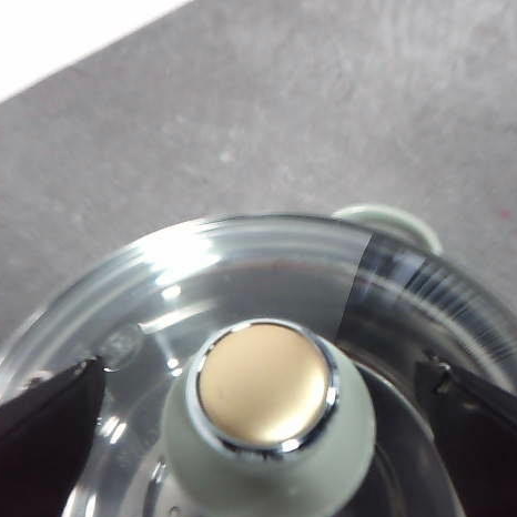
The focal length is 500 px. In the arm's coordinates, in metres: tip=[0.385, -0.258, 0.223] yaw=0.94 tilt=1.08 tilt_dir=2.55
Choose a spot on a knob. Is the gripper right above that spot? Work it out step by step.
Knob: at (264, 388)
Spot straight below the gripper: (266, 399)
Offset right in the image ≈ -0.001 m
Offset up in the image ≈ 0.003 m
Image right, in the arm's axes = (cos(yaw), sin(yaw)) = (cos(0.94), sin(0.94)) = (0.590, 0.808)
Image up, in the arm's axes = (-sin(yaw), cos(yaw)) = (-0.808, 0.590)
Move = offset right × image right + offset up × image up = -0.001 × (0.590, 0.808) + 0.003 × (-0.808, 0.590) = (-0.003, 0.001) m
Target = tip + move = (0.385, -0.258) + (-0.003, 0.001) = (0.382, -0.257) m
Length of the move = √((-0.003)² + 0.001²) = 0.003 m
Lined up (within 0.02 m)? 0.003 < 0.02, so yes
